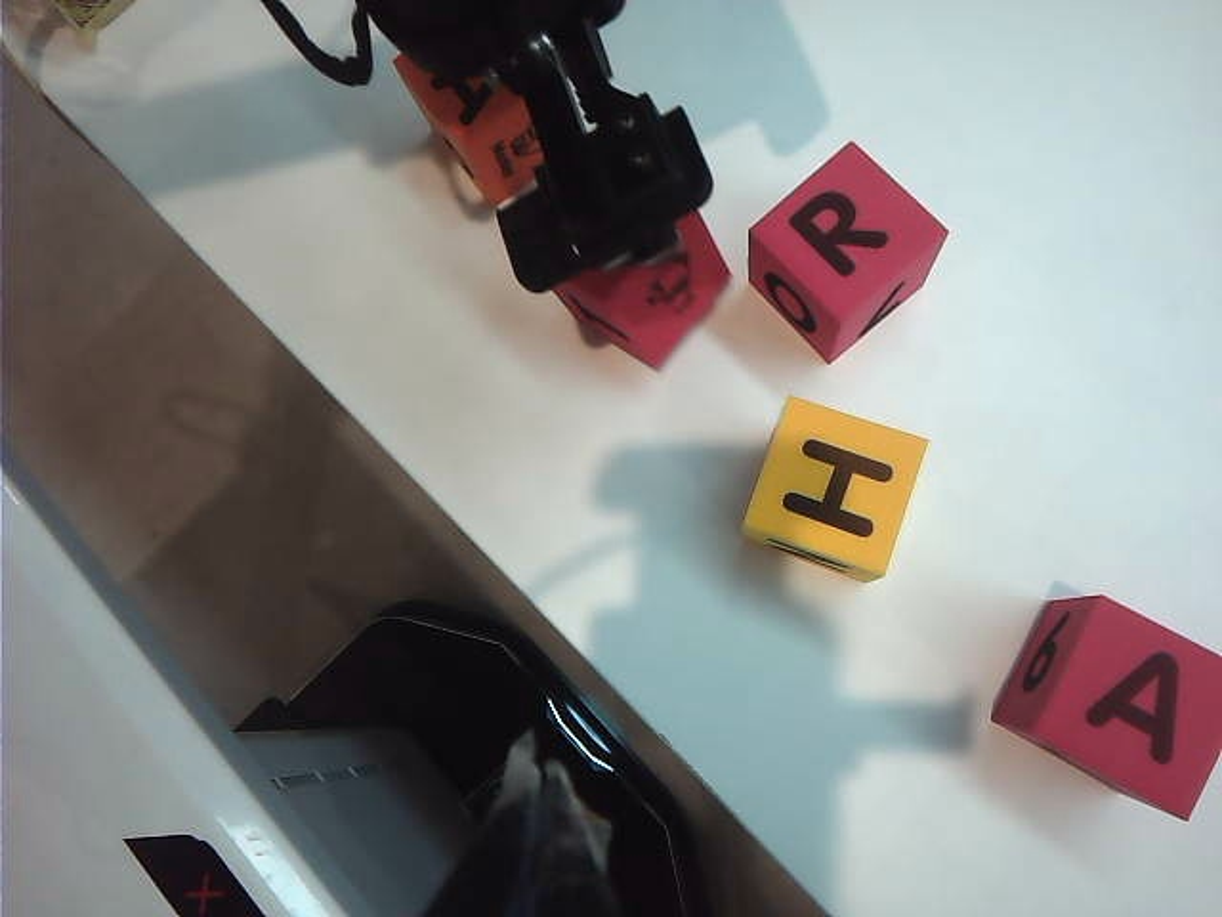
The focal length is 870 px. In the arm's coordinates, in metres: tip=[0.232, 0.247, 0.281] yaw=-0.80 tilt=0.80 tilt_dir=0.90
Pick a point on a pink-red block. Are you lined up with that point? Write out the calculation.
Pink-red block: pixel (642, 306)
Spot straight below the gripper: (688, 706)
Offset right in the picture ≈ -0.016 m
Offset up in the picture ≈ 0.149 m
Picture right, in the arm's axes = (cos(yaw), sin(yaw)) = (cos(-0.80), sin(-0.80)) = (0.697, -0.717)
Picture up, in the arm's axes = (-sin(yaw), cos(yaw)) = (0.717, 0.697)
Move = offset right × picture right + offset up × picture up = -0.016 × (0.697, -0.717) + 0.149 × (0.717, 0.697) = (0.096, 0.115) m
Target = tip + move = (0.232, 0.247) + (0.096, 0.115) = (0.328, 0.362) m
Distance to move = √(0.096² + 0.115²) = 0.150 m
Lined up (within 0.02 m)? 0.150 ≥ 0.02, so no
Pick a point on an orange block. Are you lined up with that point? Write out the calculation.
Orange block: pixel (482, 119)
Spot straight below the gripper: (688, 706)
Offset right in the picture ≈ -0.082 m
Offset up in the picture ≈ 0.231 m
Picture right, in the arm's axes = (cos(yaw), sin(yaw)) = (cos(-0.80), sin(-0.80)) = (0.697, -0.717)
Picture up, in the arm's axes = (-sin(yaw), cos(yaw)) = (0.717, 0.697)
Move = offset right × picture right + offset up × picture up = -0.082 × (0.697, -0.717) + 0.231 × (0.717, 0.697) = (0.108, 0.220) m
Target = tip + move = (0.232, 0.247) + (0.108, 0.220) = (0.340, 0.467) m
Distance to move = √(0.108² + 0.220²) = 0.245 m
Lined up (within 0.02 m)? 0.245 ≥ 0.02, so no
